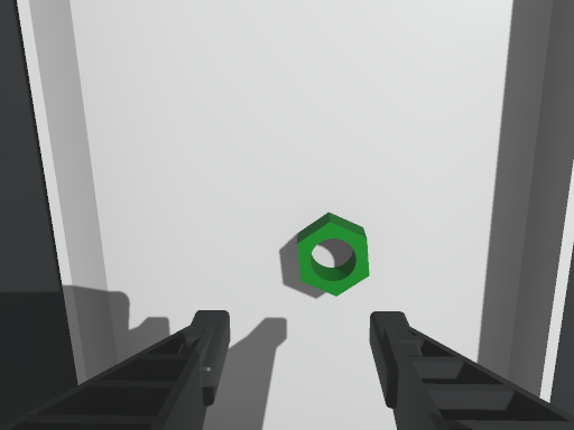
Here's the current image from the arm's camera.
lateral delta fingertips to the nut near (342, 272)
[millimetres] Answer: Should be 17 mm right.
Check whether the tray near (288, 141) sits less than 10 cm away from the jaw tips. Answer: yes
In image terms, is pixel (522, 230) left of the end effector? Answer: no
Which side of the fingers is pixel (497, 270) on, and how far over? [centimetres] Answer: About 7.8 cm right, I think.
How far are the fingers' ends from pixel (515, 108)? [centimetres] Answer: 11.3 cm.
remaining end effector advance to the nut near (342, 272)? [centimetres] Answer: 5.6 cm or so.
